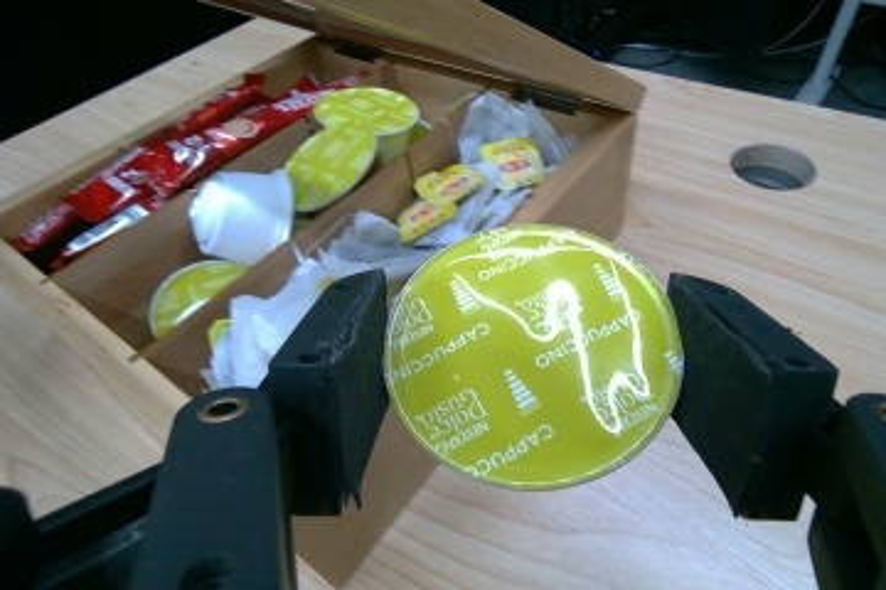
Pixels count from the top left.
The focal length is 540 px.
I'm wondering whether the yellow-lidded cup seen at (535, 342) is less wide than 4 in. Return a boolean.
True

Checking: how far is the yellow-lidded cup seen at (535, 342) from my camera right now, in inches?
3.3 in.

